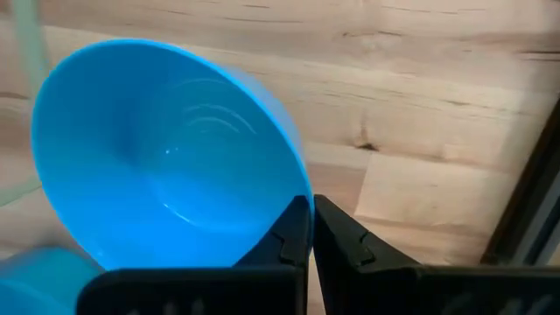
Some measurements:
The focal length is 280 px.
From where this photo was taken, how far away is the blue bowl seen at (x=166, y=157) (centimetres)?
14.4 centimetres.
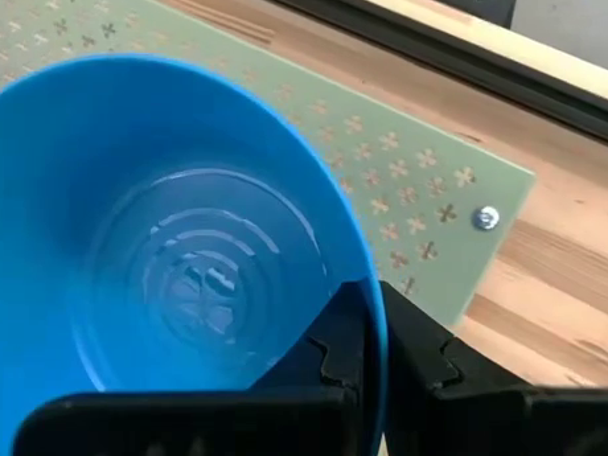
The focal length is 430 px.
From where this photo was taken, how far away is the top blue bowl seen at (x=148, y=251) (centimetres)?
14.5 centimetres.
